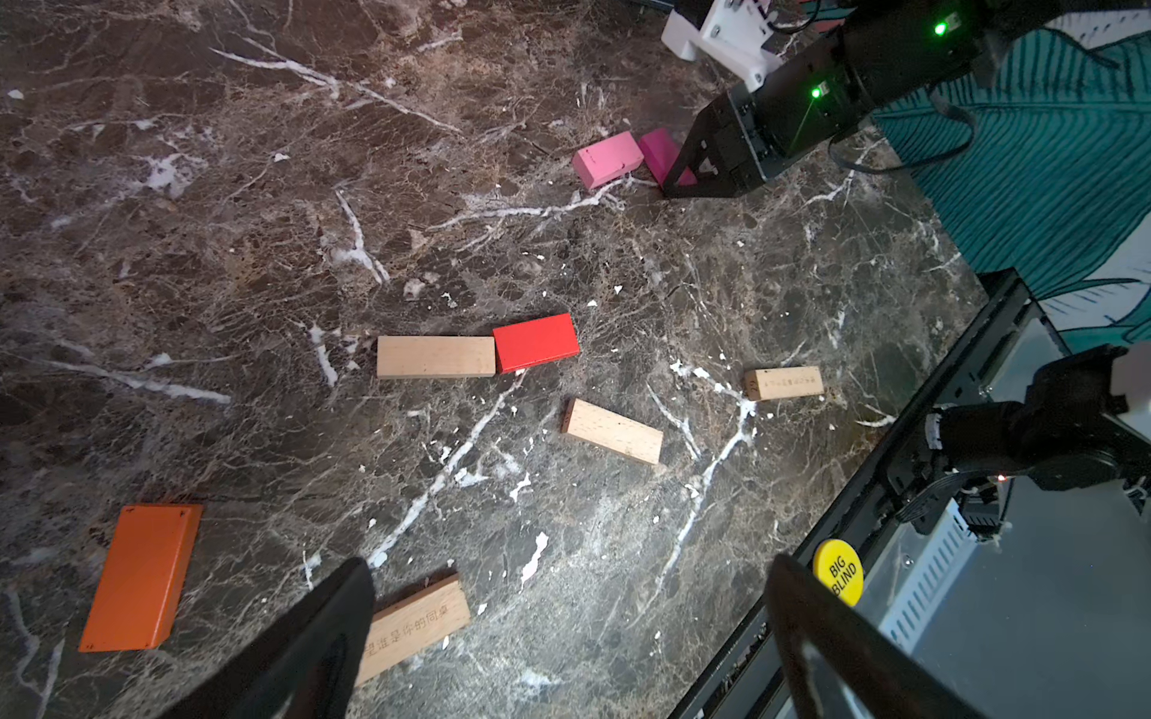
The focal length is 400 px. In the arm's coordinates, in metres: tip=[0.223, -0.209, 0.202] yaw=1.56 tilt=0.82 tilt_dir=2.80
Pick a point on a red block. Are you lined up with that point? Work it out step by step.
Red block: pixel (535, 343)
Spot straight below the gripper: (472, 515)
Error right in the image ≈ 0.035 m
Error up in the image ≈ 0.109 m
Image right, in the arm's axes = (cos(yaw), sin(yaw)) = (cos(1.56), sin(1.56)) = (0.011, 1.000)
Image up, in the arm's axes = (-sin(yaw), cos(yaw)) = (-1.000, 0.011)
Move = error right * image right + error up * image up = 0.035 * (0.011, 1.000) + 0.109 * (-1.000, 0.011) = (-0.109, 0.036) m
Goal = tip + move = (0.223, -0.209) + (-0.109, 0.036) = (0.114, -0.173) m
Length of the move = sqrt((-0.109)^2 + 0.036^2) = 0.115 m
Lined up (within 0.02 m)? 0.115 >= 0.02, so no
